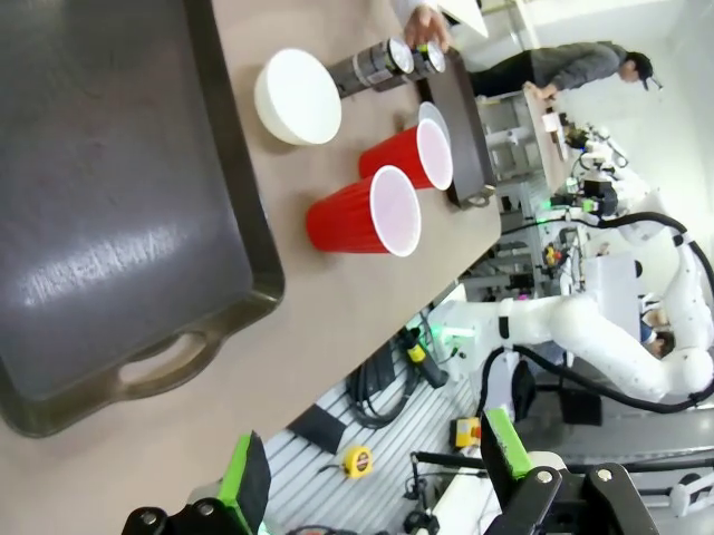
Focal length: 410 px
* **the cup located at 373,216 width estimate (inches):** 3.2
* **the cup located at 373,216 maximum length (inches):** 4.9
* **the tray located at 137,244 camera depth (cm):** 29.7
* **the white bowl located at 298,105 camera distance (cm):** 42.5
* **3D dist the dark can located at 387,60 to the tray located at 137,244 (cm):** 35.4
